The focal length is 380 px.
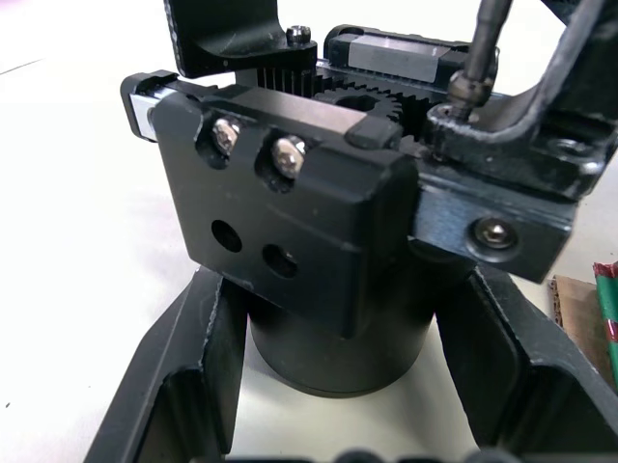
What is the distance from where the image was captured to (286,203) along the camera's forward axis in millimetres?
50

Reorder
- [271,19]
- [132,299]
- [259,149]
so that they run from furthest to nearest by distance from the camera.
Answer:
[132,299] > [271,19] > [259,149]

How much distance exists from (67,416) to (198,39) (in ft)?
0.272

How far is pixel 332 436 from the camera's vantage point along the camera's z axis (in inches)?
3.28

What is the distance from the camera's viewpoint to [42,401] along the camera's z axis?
3.33 inches

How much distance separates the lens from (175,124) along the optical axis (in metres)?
0.055

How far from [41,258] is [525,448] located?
13.2cm

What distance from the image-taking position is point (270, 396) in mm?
88

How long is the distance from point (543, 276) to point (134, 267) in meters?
0.106

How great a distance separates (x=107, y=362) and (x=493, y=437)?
8.5cm

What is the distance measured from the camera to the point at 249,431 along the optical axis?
8.3 centimetres

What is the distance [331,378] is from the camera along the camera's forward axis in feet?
0.254

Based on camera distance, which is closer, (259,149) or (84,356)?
(259,149)

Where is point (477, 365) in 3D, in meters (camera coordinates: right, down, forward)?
(0.030, 0.025, 0.068)

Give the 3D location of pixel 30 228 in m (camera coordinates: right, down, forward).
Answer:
(-0.092, 0.000, 0.126)

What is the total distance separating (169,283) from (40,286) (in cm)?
3.6

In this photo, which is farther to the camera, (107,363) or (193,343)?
(107,363)

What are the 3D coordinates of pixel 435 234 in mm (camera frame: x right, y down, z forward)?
(17, 1, 53)

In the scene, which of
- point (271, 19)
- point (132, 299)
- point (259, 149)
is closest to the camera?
point (259, 149)

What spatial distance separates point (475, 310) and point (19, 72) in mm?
287

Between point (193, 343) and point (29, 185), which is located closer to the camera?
point (193, 343)

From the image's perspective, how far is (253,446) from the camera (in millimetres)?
81

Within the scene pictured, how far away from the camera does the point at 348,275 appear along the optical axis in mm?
50
